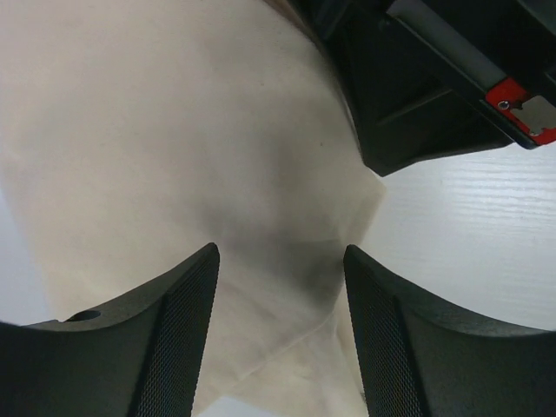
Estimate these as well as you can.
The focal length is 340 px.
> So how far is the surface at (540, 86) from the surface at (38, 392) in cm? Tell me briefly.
10.5 centimeters or so.
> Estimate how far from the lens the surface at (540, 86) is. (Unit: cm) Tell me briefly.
Maybe 7.1 centimeters.
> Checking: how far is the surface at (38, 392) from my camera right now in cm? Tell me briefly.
That's 4.6 centimeters.
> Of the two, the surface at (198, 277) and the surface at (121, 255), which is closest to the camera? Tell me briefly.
The surface at (198, 277), it seems.
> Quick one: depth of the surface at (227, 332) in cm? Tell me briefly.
21.1 centimeters from the camera.
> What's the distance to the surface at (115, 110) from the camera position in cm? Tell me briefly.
20.7 centimeters.
